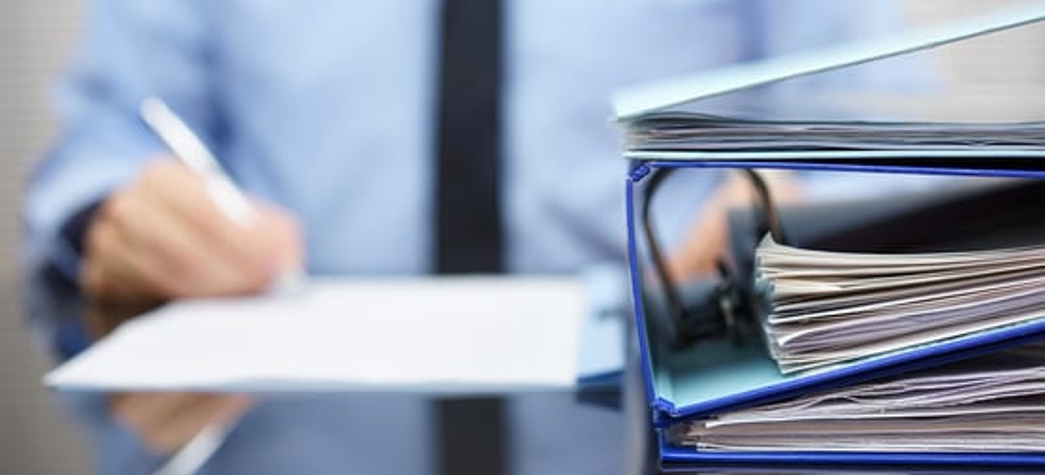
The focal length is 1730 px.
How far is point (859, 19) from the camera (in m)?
1.26
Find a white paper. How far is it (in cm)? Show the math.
Position in the image: (351, 338)
Opposite edges: (46, 379), (580, 323)
Span in pixels = √((580 − 46)² + (379 − 323)²) = 537 px
Physical span ≈ 26.1 cm
Depth = focal length × physical span / span in pixels = 1730 × 26.1 / 537 = 84.1 cm
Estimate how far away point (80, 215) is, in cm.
114.3
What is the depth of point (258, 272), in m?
1.02
